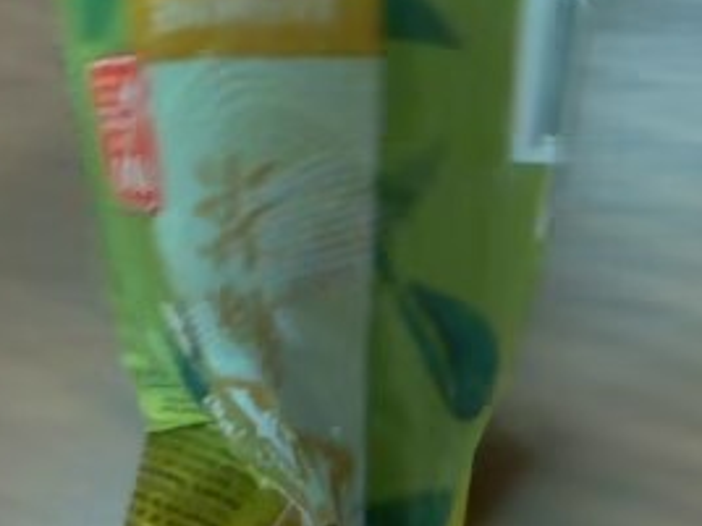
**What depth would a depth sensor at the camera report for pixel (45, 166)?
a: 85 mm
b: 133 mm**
b

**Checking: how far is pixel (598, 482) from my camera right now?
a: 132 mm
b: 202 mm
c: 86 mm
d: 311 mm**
a

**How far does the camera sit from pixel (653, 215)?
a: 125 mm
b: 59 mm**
a

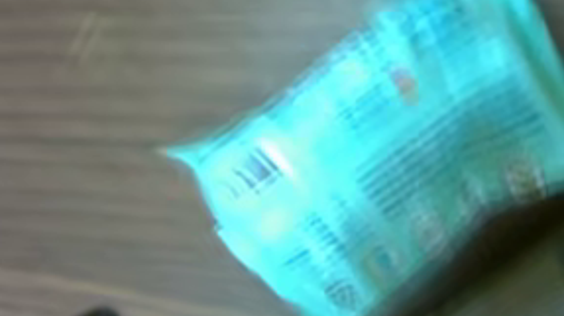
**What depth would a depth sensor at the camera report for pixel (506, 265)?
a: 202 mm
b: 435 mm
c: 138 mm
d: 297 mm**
a

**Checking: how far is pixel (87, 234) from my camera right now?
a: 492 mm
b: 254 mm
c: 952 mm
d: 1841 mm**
b

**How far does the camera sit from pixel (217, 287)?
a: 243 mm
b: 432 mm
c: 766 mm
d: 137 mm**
a

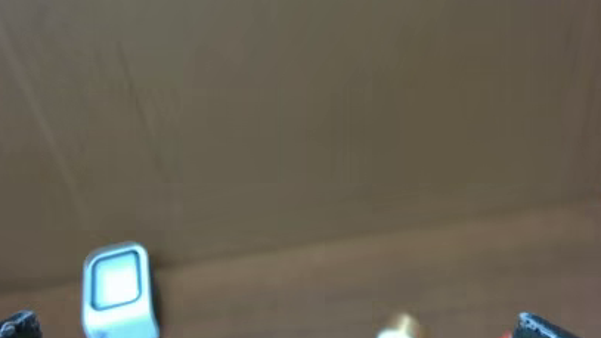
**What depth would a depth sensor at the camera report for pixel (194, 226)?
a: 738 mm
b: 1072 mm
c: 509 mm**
a

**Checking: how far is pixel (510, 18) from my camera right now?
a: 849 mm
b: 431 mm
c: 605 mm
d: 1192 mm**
c

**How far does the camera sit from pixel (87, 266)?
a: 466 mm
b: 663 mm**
b

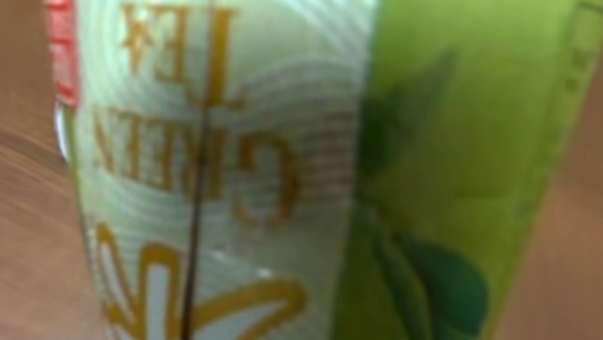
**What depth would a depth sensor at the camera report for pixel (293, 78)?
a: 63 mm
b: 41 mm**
a

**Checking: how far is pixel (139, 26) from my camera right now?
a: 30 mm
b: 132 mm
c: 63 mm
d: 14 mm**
c

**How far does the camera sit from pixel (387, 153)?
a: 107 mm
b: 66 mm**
b

